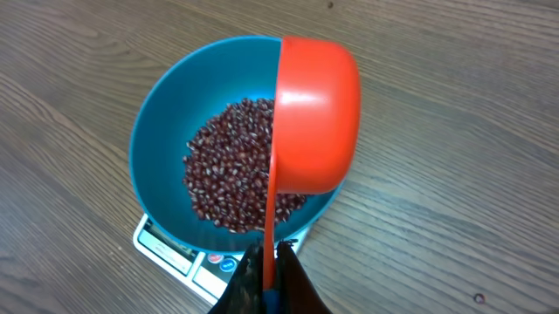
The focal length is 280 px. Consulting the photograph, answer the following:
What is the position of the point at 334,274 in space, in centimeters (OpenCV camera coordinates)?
(5.2, 10.9, 25.9)

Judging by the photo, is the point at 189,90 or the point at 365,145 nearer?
the point at 189,90

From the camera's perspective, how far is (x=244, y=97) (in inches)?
10.89

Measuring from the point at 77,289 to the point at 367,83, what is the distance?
0.382m

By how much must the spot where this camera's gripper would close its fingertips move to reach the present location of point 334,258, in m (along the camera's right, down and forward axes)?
(0.053, 0.061, 0.169)

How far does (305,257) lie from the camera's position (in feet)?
0.879

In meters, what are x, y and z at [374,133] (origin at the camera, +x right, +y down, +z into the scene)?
(0.100, -0.023, 0.293)

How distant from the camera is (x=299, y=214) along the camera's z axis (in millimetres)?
232

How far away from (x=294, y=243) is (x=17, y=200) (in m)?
0.348

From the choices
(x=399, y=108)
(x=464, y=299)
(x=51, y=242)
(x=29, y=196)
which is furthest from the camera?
(x=29, y=196)

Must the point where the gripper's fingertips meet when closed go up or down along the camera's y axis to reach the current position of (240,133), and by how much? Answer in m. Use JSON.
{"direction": "up", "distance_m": 0.054}

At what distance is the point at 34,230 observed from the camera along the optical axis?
0.328 metres

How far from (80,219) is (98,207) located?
0.080 ft

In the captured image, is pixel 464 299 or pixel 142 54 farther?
pixel 142 54

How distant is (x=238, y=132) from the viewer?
0.259 meters

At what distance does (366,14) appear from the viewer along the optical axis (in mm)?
341

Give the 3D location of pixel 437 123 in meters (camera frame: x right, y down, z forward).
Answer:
(0.162, -0.033, 0.285)

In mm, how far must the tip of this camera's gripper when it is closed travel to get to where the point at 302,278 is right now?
27

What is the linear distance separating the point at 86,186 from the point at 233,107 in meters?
0.209

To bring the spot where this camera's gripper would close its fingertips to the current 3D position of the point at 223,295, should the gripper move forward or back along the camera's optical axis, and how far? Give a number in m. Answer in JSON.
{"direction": "back", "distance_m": 0.033}

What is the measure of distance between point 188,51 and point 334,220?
279 mm

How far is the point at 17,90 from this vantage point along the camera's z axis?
403mm

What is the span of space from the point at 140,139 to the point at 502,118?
33.5cm

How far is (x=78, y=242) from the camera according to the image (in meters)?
0.314

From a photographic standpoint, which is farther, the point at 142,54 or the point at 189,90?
the point at 142,54

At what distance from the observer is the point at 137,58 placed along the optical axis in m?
0.382

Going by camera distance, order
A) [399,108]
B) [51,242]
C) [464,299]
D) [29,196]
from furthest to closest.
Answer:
[29,196], [51,242], [399,108], [464,299]
